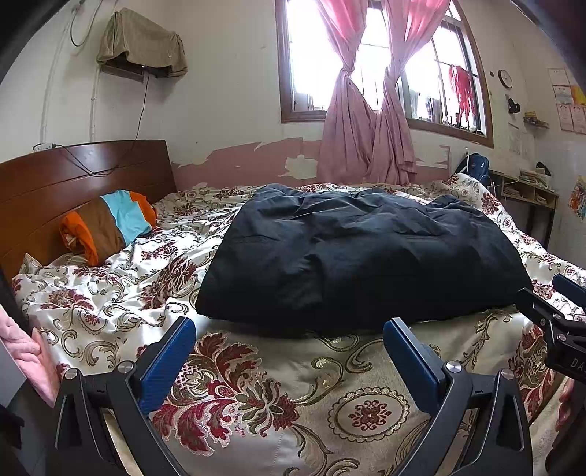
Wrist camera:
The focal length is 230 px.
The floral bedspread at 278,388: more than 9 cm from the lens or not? yes
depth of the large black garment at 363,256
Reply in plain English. 24 cm, roughly.
